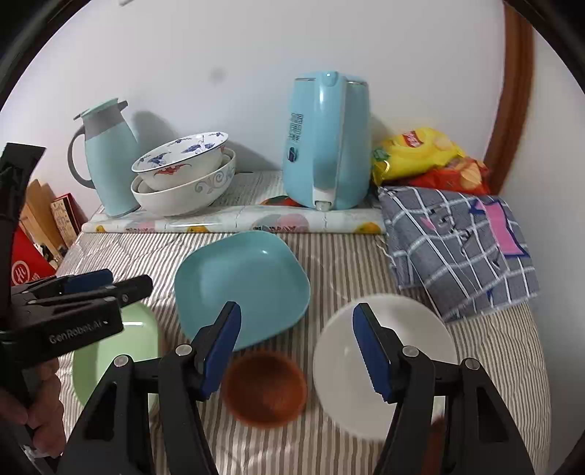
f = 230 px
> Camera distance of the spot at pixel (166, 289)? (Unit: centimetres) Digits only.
25.6
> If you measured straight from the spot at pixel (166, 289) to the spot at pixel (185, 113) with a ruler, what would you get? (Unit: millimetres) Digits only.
351
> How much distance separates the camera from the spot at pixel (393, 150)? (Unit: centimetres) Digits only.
33.8
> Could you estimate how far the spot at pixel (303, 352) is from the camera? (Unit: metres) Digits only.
0.208
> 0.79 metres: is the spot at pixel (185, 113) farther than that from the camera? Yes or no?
No.
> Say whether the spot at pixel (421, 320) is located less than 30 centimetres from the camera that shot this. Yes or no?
Yes.
